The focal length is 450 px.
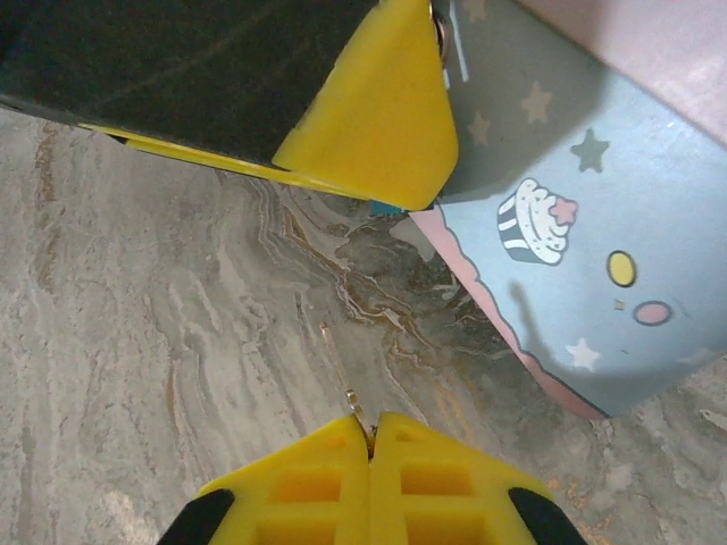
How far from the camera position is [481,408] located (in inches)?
5.69

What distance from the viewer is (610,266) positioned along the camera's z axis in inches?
3.03

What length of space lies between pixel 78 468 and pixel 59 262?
95mm

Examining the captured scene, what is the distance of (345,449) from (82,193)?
0.689 feet

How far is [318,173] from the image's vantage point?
66mm

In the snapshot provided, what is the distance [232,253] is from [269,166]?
13.3cm

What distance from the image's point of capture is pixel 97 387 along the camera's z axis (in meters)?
0.17

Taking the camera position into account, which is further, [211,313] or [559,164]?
[211,313]

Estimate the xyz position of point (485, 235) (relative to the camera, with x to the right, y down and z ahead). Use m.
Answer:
(0.027, -0.008, 0.100)

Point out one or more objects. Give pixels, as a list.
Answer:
- key (353,399)

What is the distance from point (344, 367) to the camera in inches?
6.23

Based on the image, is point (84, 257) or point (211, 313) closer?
point (211, 313)

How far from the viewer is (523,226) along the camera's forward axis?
9.0 centimetres

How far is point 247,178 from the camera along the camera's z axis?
8.12 inches

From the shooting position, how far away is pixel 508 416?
14.2cm

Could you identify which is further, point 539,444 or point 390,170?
point 539,444

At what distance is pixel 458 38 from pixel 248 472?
88mm

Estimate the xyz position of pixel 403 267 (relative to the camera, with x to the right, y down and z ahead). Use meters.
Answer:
(0.015, -0.002, 0.173)
